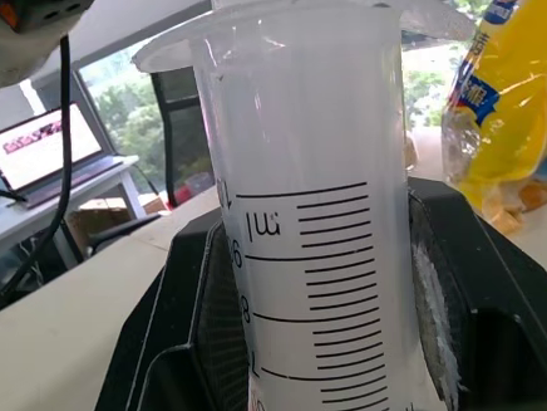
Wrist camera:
1. Between the point at (23, 44) and the point at (275, 321), which is at greater depth?
the point at (23, 44)
2. What's the 3D distance the point at (226, 151) to the point at (356, 133)?
2.1 centimetres
3. Distance of the point at (222, 272) from the lens?
8.2 centimetres
4. What distance is the point at (226, 151) from the camera at?
8.1 centimetres
5. Say how far the point at (23, 44) is from the point at (222, 272).
18.3 centimetres
6. What's the camera depth reading for the point at (249, 169)?
8.0 centimetres
